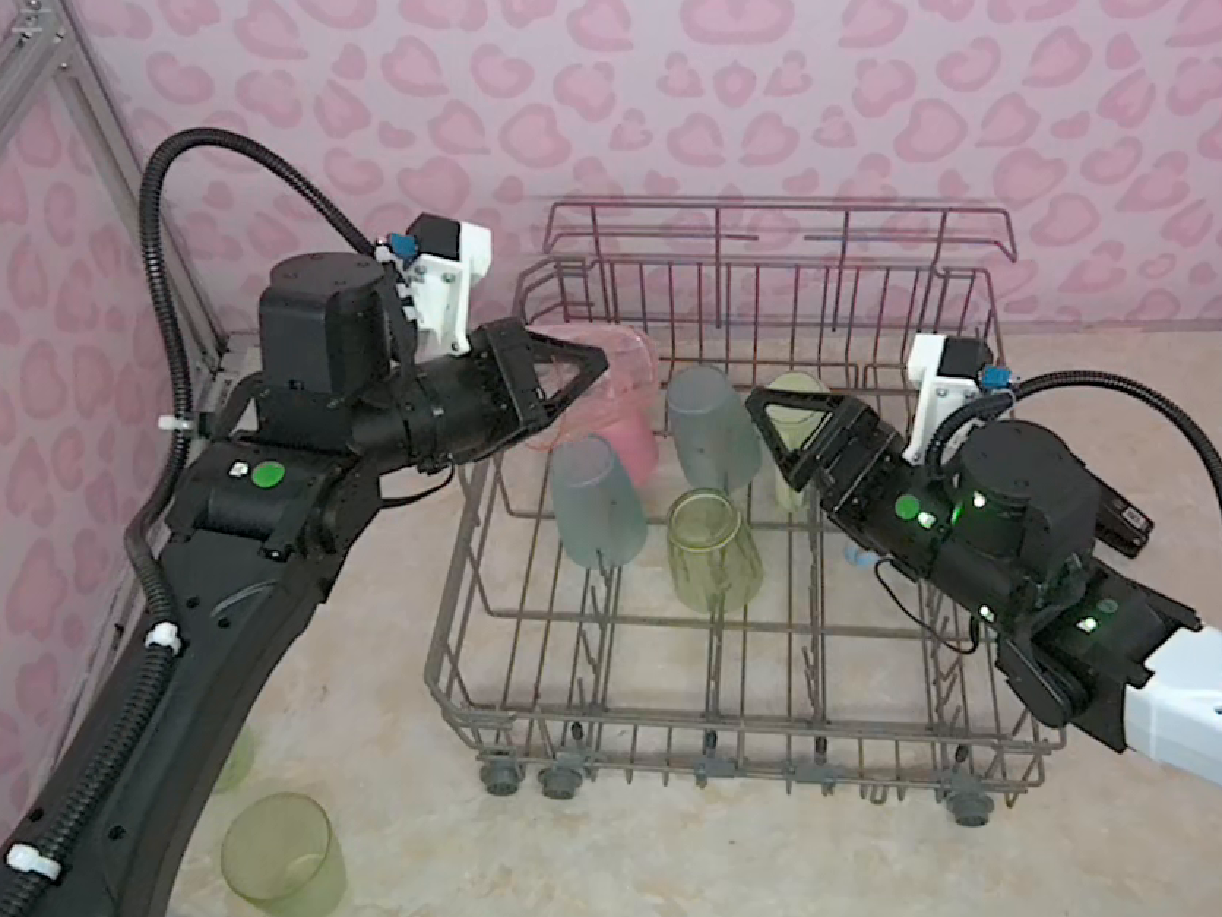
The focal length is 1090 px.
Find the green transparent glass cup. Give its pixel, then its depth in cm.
(716, 569), 99.5 cm
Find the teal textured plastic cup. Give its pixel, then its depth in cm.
(716, 442), 101.1 cm
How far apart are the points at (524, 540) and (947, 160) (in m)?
0.563
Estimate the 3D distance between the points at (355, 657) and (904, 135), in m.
0.717
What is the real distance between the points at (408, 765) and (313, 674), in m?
0.124
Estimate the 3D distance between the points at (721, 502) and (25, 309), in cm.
62.3
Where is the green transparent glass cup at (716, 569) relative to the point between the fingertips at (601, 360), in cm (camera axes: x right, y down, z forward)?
8.6, 17.3, 27.6
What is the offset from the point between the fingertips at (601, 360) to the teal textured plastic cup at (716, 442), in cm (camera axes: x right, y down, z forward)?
8.7, 5.7, 29.3
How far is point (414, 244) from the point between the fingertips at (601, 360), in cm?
14.0
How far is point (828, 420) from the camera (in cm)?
66.1
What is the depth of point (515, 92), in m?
1.035
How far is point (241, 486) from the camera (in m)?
0.524
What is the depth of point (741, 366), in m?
1.192
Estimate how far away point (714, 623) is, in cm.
96.5
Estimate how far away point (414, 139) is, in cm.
107.7
